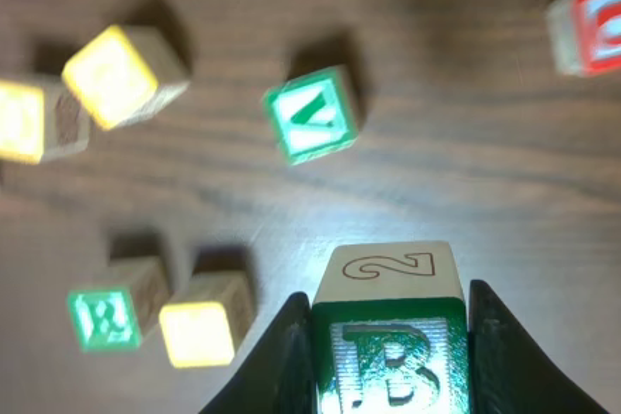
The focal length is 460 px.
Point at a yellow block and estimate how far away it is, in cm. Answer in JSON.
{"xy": [109, 79], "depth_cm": 18.3}
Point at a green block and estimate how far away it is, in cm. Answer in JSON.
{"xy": [311, 105], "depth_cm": 17.8}
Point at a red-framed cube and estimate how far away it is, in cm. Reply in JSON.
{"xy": [609, 19], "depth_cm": 16.2}
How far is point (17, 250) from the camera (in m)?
0.239
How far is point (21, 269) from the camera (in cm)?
24.1
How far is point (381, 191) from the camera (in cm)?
21.5
